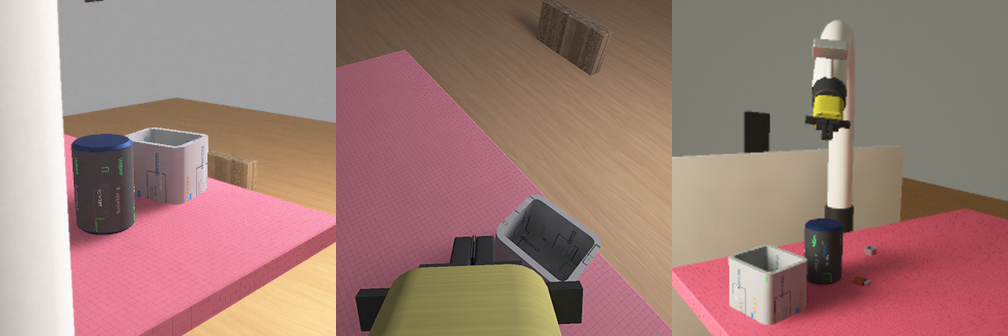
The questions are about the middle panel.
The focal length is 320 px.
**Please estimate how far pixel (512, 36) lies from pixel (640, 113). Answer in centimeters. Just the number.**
124.4

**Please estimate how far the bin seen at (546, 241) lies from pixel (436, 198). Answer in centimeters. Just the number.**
18.6

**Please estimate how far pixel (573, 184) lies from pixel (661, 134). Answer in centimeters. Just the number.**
75.7

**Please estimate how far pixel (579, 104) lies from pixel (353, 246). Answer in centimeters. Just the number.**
193.9

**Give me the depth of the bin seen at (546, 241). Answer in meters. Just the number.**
0.480

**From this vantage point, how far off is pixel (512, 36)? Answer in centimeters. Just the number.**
271.0

